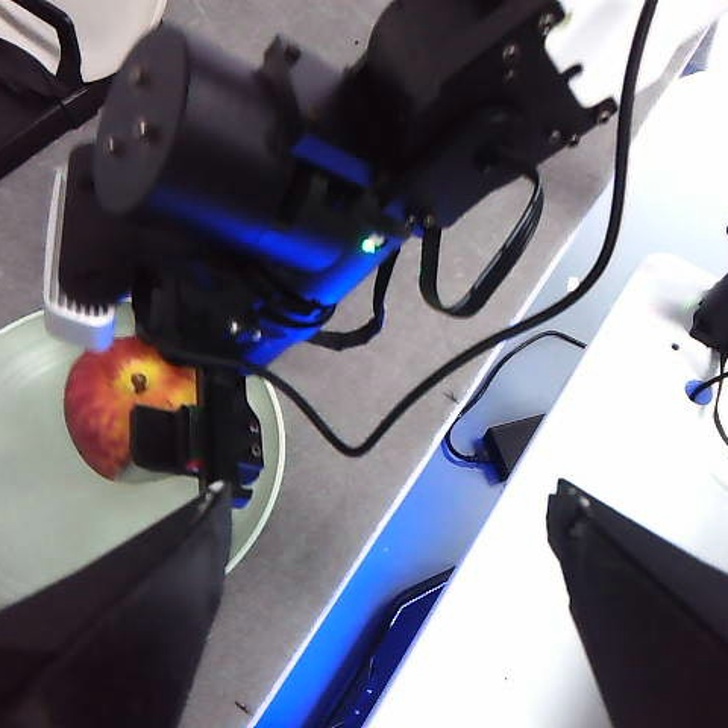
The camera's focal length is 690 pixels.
Query: Along the approach direction, how far is the green plate located at (8,511) past the fingertips? No need to be exact.
Result: 22 centimetres ahead.
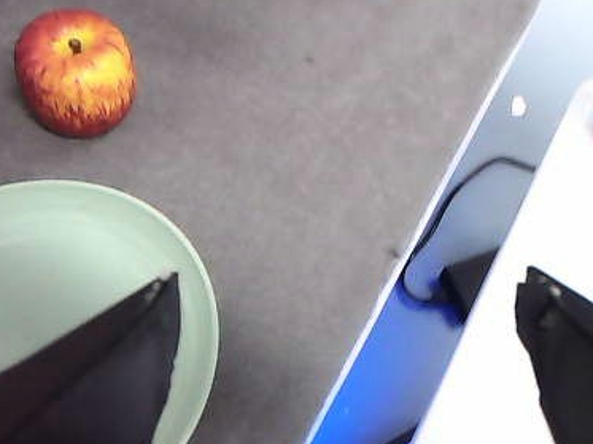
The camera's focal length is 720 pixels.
Query: Along the approach direction, how far is the green plate located at (13,264) past the fingertips? No need to be exact.
Result: 26 centimetres ahead.
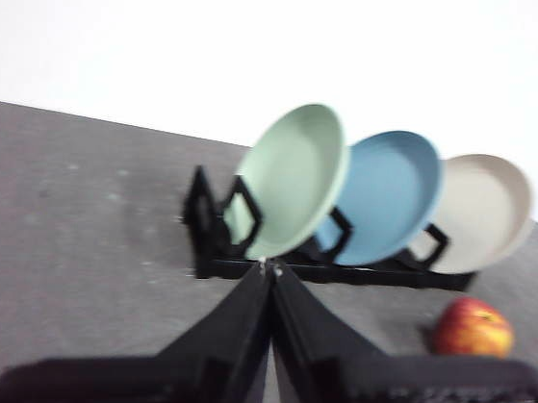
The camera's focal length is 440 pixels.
Query: Along the approach direction, how far is the apple located at (471,327) past the fingertips? No need to be exact.
Result: 25 centimetres ahead.
